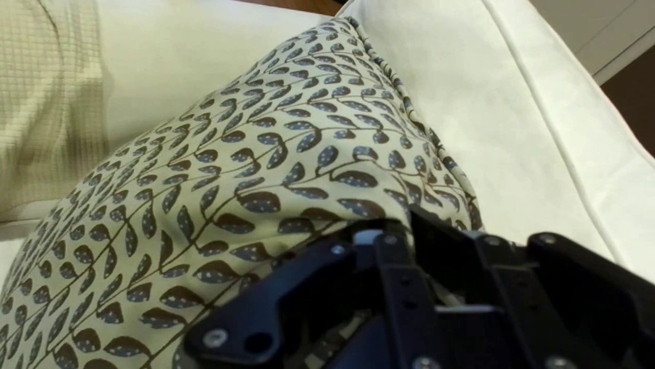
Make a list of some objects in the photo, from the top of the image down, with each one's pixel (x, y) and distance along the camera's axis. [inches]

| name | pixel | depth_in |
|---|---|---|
| cream waffle blanket | [51, 128] | 16.0 |
| white sofa | [541, 146] | 13.0 |

